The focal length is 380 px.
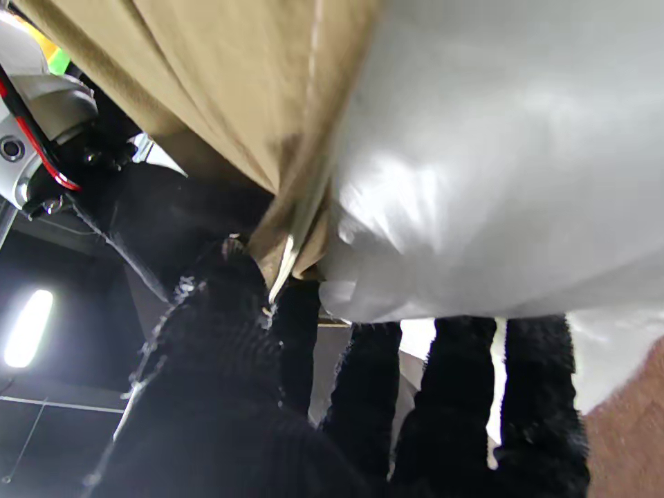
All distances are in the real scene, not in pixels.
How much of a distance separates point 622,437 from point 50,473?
3.572 m

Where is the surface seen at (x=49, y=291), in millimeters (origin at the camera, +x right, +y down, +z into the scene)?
(-2537, 385, 3428)

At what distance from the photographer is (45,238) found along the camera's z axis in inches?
151.63

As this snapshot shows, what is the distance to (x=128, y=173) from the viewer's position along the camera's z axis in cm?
21.2

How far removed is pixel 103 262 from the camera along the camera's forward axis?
4.194 metres

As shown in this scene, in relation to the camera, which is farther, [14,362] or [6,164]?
[14,362]

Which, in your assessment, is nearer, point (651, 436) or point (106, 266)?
point (651, 436)

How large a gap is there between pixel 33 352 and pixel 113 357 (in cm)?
84.0

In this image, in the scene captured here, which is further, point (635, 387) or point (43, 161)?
point (635, 387)

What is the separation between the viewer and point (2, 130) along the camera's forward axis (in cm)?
19.6

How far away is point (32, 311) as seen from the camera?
2815mm

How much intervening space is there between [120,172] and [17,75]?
65mm

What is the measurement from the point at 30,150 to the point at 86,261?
4.538 meters

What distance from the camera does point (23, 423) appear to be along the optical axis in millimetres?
2691

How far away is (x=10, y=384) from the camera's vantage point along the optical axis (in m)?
2.701

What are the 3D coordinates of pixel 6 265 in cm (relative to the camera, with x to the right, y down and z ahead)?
(-277.2, 14.7, 325.9)

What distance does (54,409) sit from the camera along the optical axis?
286.8 centimetres

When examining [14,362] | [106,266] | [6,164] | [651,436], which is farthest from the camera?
[106,266]

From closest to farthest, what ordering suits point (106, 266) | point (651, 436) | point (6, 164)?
point (6, 164) < point (651, 436) < point (106, 266)

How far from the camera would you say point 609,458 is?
0.376 meters

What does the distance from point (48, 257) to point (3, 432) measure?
1667 millimetres

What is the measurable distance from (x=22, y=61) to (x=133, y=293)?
4463 millimetres

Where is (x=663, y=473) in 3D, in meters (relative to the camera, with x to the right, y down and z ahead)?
(0.324, 0.219, 0.345)
